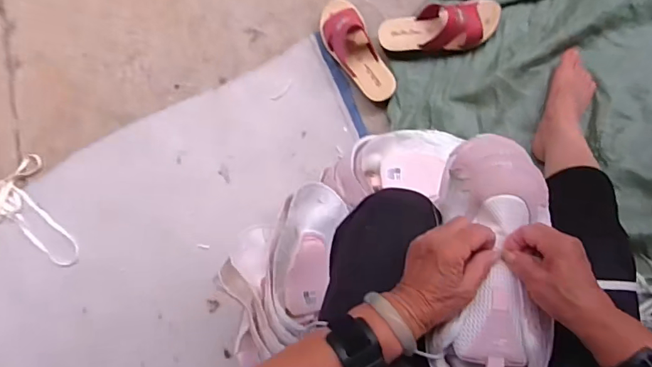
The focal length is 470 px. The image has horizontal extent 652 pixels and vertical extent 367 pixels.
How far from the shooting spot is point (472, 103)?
88.8cm

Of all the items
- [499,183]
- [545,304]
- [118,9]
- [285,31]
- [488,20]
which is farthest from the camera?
[118,9]

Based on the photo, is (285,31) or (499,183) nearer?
(499,183)

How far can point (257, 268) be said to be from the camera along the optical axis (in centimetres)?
69.6

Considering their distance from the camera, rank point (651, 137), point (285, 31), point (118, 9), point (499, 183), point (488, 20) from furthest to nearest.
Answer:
point (118, 9) > point (285, 31) > point (488, 20) > point (651, 137) > point (499, 183)

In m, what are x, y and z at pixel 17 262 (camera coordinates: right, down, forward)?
(-0.604, 0.163, 1.044)

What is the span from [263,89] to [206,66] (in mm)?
138

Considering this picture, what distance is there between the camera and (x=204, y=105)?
101.7cm

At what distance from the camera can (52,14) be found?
3.781 feet

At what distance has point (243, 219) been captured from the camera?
3.137 ft

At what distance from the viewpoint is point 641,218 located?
75.1cm

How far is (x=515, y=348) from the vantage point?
1.335ft

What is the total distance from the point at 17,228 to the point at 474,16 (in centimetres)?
98.8

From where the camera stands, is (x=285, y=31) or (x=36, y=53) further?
(x=36, y=53)

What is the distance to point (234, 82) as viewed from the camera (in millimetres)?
1014

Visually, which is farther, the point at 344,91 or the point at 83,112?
the point at 83,112

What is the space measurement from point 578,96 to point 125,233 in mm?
903

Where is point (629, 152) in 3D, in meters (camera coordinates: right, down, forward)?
(0.549, -0.058, 0.793)

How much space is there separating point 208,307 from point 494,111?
2.159ft

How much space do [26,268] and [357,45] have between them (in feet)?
2.595

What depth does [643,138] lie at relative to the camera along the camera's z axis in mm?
785

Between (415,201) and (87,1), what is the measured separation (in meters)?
0.950

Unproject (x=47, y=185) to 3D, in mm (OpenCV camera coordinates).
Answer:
(-555, 9, 1067)
